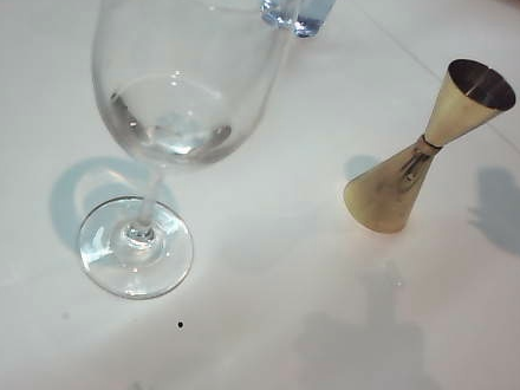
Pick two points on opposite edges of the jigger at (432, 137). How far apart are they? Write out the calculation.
Actual span ≈ 13.2 cm
Edge pixels: (358, 221), (493, 71)
Apparent span = √((493 − 358)² + (221 − 71)²) = 202 px
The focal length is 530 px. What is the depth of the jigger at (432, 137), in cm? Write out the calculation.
Depth = focal length × actual span ÷ apparent span = 530 × 13.2 ÷ 202 = 34.6 cm
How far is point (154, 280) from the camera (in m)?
0.330
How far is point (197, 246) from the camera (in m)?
0.355
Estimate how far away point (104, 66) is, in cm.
20.4
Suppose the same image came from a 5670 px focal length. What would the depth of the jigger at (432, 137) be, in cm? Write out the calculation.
Depth = focal length × actual span ÷ apparent span = 5670 × 13.2 ÷ 202 = 370.5 cm
